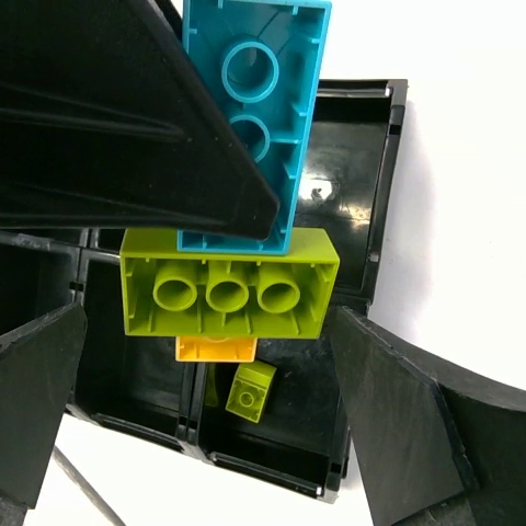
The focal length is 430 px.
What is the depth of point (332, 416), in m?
0.38
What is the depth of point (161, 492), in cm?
43.7
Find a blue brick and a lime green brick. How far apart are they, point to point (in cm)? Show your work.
Blue brick: pixel (254, 49), depth ≈ 10.0 cm
Lime green brick: pixel (176, 293), depth ≈ 13.2 cm
Difference in the image plane ≈ 6.3 cm
Depth difference = 13.2 − 10.0 = 3.2 cm
Total distance = √(difference in the image plane² + depth difference²) = √(6.3² + 3.2²) = 7.1 cm
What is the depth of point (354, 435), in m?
0.12
